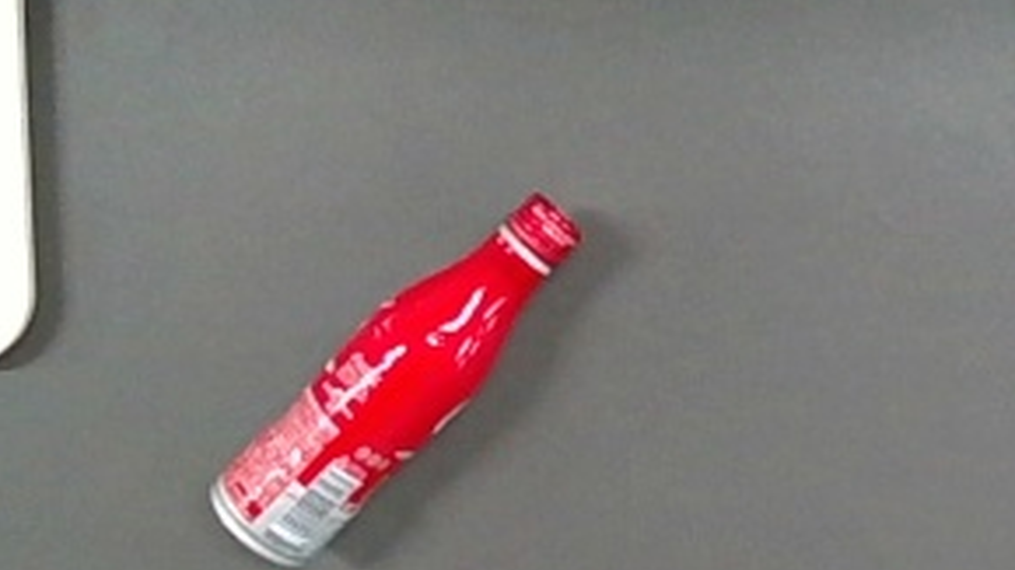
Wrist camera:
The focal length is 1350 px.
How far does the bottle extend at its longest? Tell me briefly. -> 190 millimeters.
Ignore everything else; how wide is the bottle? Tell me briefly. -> Roughly 50 millimeters.
